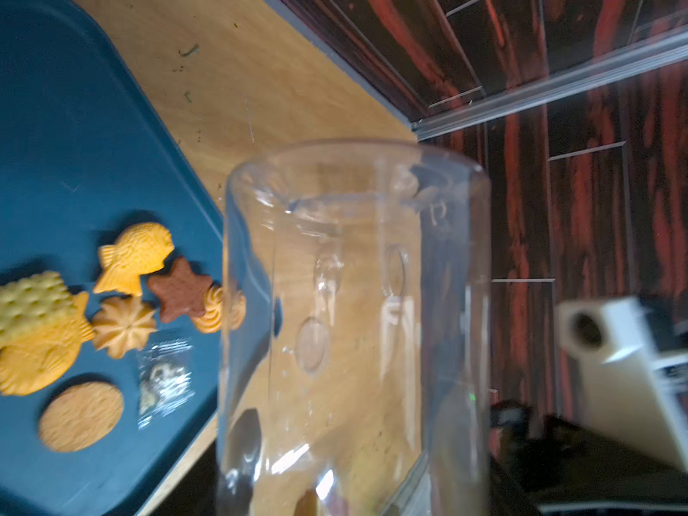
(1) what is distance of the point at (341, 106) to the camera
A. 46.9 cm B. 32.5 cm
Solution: A. 46.9 cm
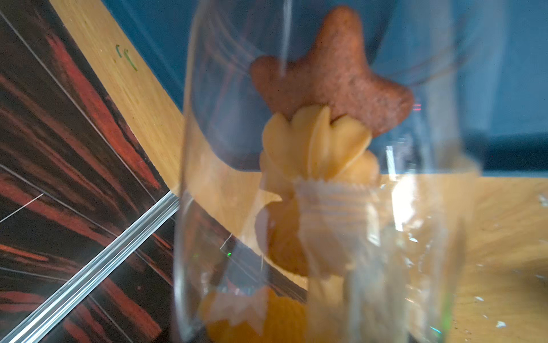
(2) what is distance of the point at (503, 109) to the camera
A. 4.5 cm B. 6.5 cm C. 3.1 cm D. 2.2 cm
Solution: B. 6.5 cm
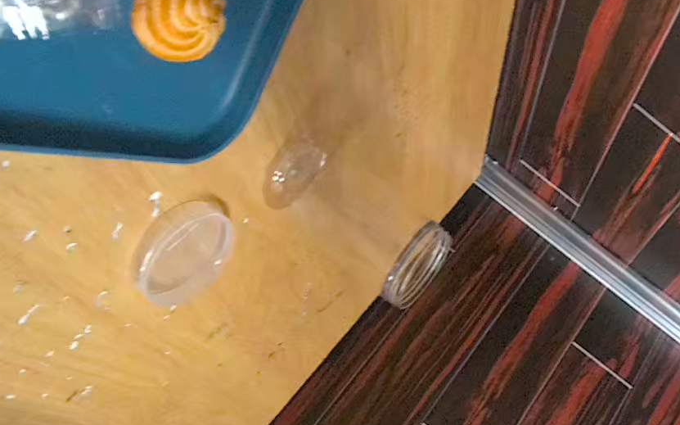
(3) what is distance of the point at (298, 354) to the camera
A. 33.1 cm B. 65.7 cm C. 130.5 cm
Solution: B. 65.7 cm
